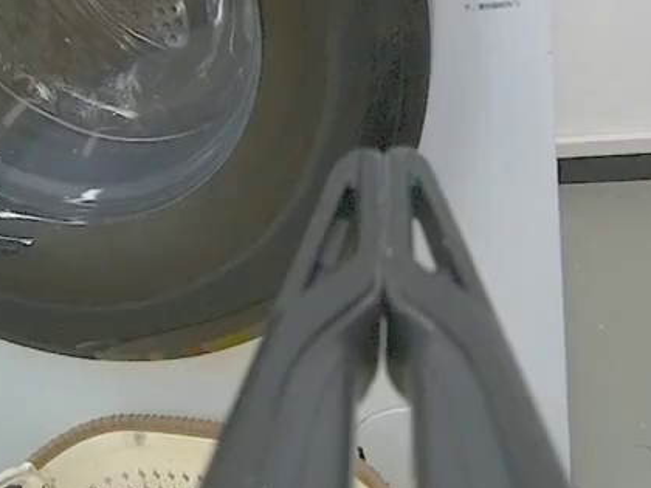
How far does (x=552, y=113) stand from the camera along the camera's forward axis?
16.74 inches

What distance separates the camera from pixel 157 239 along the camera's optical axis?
51.3cm

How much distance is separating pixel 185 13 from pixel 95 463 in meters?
0.366

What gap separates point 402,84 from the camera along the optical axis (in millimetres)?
383

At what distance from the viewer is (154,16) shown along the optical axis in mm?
492

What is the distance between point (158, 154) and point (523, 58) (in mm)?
262

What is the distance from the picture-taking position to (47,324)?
1.854 feet

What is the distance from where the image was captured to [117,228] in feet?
1.718

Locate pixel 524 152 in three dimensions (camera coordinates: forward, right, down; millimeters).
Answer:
(443, 118, -54)

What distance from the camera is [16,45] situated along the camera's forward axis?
0.529m

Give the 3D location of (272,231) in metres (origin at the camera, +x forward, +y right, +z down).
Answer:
(0.476, -0.033, -0.009)

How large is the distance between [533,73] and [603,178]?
671mm

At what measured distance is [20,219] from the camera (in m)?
0.548

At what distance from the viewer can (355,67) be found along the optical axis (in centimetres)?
39.0

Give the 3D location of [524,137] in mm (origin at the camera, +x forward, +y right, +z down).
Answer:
(437, 117, -62)

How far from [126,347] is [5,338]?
99 millimetres

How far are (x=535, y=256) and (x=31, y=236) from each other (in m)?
0.343
